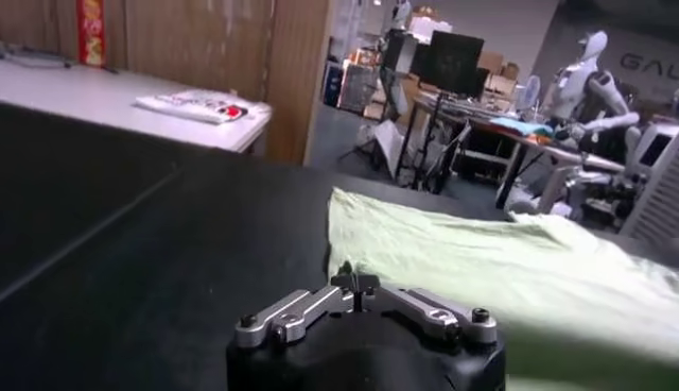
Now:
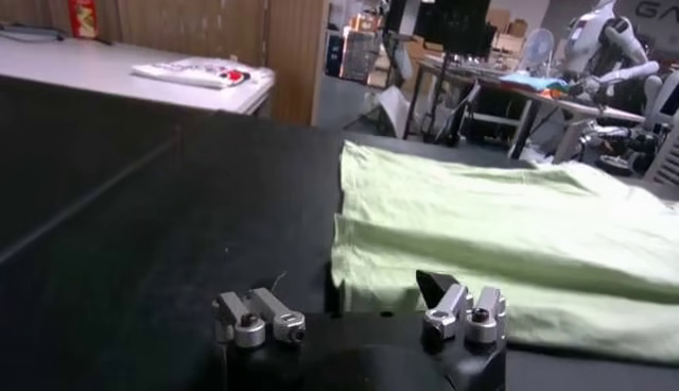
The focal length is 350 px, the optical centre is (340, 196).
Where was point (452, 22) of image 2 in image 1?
[445, 66]
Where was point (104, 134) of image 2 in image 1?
[103, 169]
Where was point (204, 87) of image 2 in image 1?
[202, 122]
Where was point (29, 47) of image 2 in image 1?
[37, 73]
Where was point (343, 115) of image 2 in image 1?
[338, 145]
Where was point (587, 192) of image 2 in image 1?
[560, 246]
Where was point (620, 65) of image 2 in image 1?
[603, 114]
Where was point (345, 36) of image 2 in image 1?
[344, 69]
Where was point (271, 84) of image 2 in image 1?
[267, 120]
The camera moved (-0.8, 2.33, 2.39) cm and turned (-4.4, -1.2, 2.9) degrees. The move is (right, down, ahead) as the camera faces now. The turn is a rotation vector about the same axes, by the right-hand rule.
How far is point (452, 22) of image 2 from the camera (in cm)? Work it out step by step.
In image 1: (445, 66)
Lens distortion: small
Corrected for the turn = (445, 66) rotated by (4.4, 1.2, -2.9) degrees = (449, 28)
Parallax in y = 28 - 22 = 6 px, too small to triangulate
Estimated depth ≈ 203.6 cm
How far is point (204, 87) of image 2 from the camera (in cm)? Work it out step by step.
In image 1: (202, 122)
Lens distortion: small
Corrected for the turn = (202, 122) rotated by (4.4, 1.2, -2.9) degrees = (204, 101)
Parallax in y = 101 - 87 = 14 px
Pixels from centre = 101 - 196 = -95 px
Depth = (focal length · move down - pixels from centre · move ahead) / parallax = (350 · 2.33 - (-95) · 2.39) / 14 = (815.5 - (-227.05)) / 14 = 1042.55 / 14 = 74.5 cm
